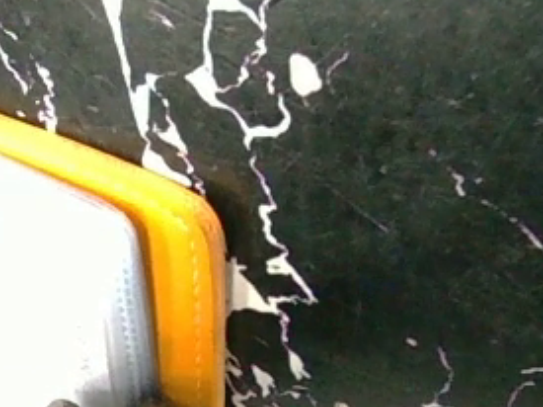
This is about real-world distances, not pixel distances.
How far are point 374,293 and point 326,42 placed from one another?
1.31 inches

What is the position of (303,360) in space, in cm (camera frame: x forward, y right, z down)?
(12.4, 0.4, 2.3)

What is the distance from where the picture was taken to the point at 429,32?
8.8 cm

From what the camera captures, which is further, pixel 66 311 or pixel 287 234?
pixel 66 311

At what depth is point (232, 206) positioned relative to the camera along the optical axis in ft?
0.378

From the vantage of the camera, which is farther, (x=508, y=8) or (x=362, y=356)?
(x=362, y=356)

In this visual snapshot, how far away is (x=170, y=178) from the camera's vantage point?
4.65 inches

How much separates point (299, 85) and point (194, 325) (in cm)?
4.2

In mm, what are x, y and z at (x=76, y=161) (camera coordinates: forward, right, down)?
(120, -28, -6)

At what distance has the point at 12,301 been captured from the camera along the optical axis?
0.465 feet

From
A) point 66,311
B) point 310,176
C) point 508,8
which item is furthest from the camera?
point 66,311

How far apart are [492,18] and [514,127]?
0.44 inches

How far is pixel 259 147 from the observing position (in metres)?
0.107

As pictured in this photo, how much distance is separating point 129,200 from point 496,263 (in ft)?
0.158

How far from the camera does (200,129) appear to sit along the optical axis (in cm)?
11.0

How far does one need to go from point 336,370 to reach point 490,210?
0.038 m

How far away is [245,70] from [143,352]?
0.167ft

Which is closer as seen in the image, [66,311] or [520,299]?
[520,299]

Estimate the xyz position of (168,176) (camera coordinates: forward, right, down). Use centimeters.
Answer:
(11.8, -1.4, -0.4)

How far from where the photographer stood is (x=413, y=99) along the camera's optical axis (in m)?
0.093

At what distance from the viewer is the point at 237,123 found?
0.107m

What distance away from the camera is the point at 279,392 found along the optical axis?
132 mm

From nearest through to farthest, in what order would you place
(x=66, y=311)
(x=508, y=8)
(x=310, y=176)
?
(x=508, y=8) < (x=310, y=176) < (x=66, y=311)
